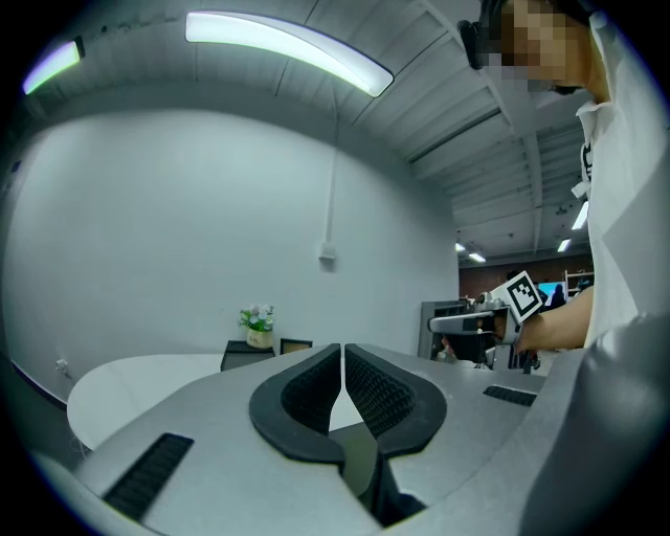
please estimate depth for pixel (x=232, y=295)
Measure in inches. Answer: 26.8
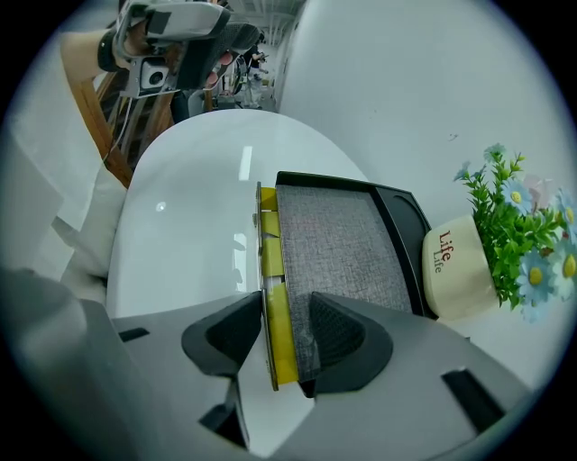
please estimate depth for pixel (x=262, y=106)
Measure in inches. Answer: 100.4
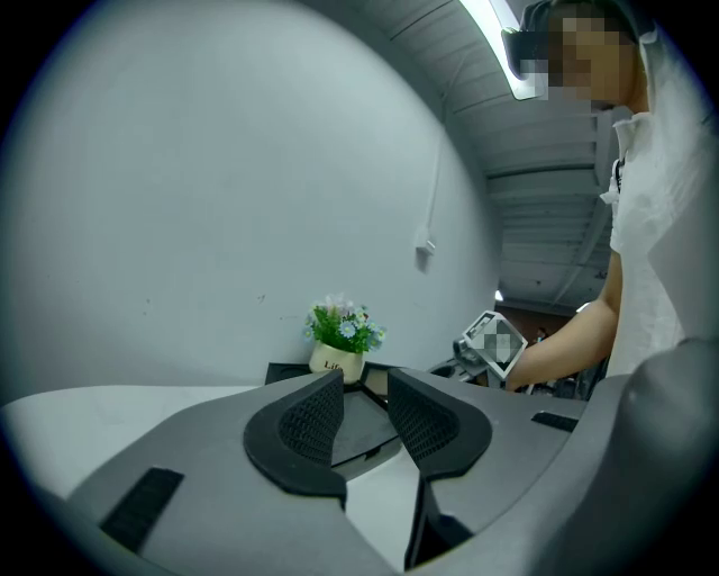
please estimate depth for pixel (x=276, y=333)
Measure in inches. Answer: 14.8
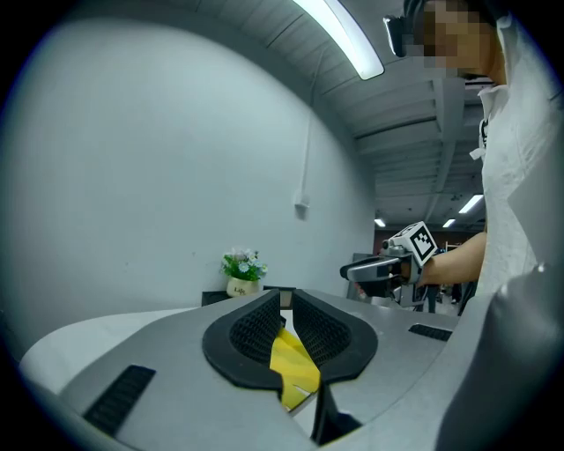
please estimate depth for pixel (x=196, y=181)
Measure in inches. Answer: 17.5
